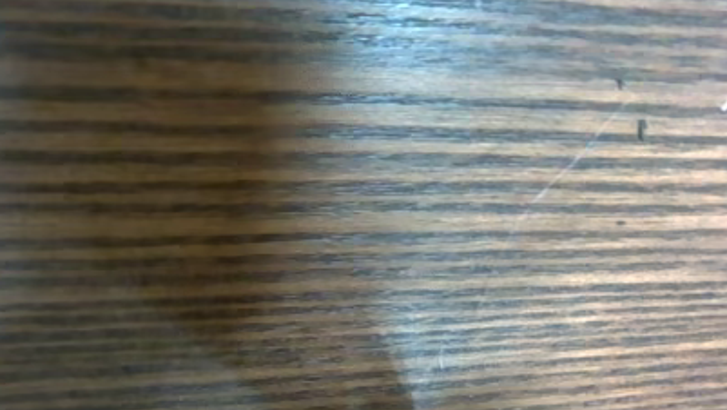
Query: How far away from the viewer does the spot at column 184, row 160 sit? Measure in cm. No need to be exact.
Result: 8 cm.
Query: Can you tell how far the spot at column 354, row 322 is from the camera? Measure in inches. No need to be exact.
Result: 3 in.
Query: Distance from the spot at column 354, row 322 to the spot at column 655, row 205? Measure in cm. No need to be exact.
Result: 5 cm.
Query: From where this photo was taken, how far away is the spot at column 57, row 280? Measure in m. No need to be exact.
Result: 0.08 m.
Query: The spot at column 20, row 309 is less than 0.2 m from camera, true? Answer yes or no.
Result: Yes.
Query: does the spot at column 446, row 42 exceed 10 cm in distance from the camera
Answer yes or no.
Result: No.
